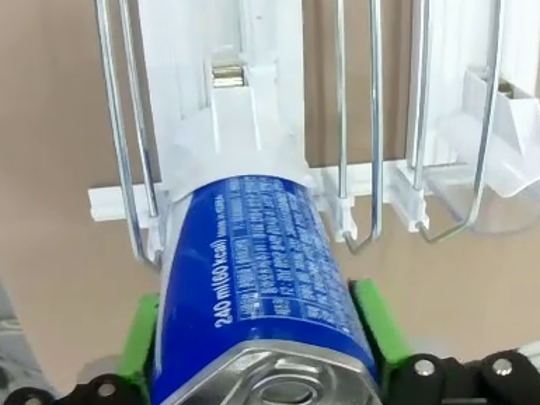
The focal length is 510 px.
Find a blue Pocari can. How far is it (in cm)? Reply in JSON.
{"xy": [265, 387], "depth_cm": 9.9}
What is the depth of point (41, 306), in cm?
25.6
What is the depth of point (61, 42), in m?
0.20
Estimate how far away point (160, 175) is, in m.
0.22
